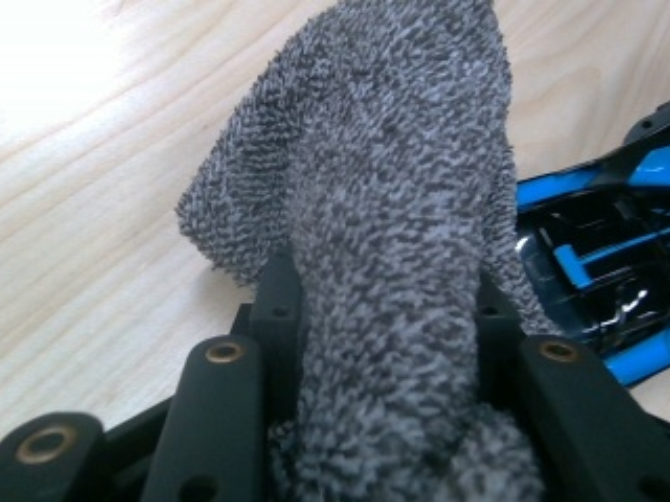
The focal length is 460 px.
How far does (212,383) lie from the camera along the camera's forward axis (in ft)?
0.209

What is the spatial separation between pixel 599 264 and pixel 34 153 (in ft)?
0.561

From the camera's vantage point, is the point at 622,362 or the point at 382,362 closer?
the point at 382,362

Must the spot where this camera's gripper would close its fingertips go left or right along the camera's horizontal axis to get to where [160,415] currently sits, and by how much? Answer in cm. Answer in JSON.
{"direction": "left", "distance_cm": 3.3}

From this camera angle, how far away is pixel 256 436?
5.5cm

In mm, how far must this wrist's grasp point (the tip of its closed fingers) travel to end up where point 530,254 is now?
45

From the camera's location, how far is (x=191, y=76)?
17.0cm

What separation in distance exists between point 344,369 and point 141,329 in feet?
0.273

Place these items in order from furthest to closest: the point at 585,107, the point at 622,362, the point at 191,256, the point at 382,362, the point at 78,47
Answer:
the point at 585,107
the point at 78,47
the point at 191,256
the point at 622,362
the point at 382,362

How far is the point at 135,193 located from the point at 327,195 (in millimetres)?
92

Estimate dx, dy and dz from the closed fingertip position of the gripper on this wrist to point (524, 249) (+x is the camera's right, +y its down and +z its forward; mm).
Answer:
(43, -8, 7)

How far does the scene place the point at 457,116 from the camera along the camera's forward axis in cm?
7.7

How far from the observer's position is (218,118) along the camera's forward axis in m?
0.163

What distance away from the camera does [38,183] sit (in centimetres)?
14.1

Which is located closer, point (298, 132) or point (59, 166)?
point (298, 132)

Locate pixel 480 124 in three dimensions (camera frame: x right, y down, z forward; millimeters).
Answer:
(25, -22, 78)

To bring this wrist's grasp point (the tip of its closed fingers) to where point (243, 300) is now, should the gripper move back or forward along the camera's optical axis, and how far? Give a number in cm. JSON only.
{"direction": "forward", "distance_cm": 2.0}

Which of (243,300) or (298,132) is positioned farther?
(243,300)

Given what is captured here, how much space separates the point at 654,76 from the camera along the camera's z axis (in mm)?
211

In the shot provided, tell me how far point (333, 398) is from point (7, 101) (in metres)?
0.161

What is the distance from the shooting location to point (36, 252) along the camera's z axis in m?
0.131

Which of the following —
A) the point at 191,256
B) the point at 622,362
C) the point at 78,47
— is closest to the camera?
the point at 622,362

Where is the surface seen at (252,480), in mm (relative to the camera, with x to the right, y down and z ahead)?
(-9, 25, 48)

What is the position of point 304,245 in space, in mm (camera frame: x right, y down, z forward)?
(-5, -1, 81)

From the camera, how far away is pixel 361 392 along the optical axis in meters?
0.061

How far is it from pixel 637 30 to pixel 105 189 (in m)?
0.253
